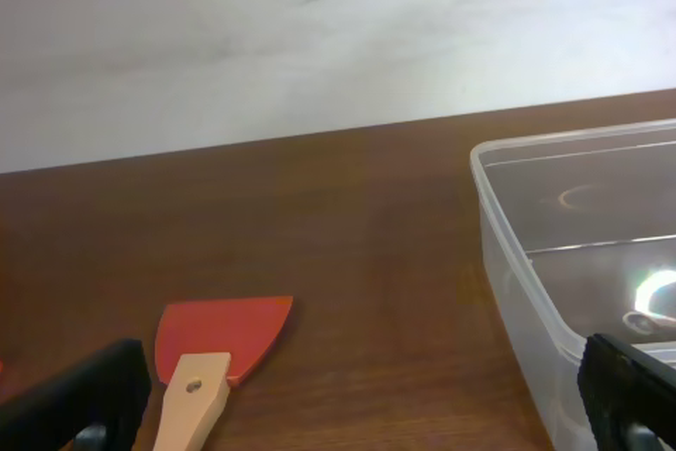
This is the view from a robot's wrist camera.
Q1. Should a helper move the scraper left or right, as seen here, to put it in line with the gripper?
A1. Right.

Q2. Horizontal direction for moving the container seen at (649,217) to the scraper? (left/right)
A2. Left.

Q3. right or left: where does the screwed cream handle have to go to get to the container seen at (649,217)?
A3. Right.

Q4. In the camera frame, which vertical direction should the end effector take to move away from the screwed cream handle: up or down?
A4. Up.

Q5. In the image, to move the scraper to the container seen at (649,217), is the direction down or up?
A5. Up.

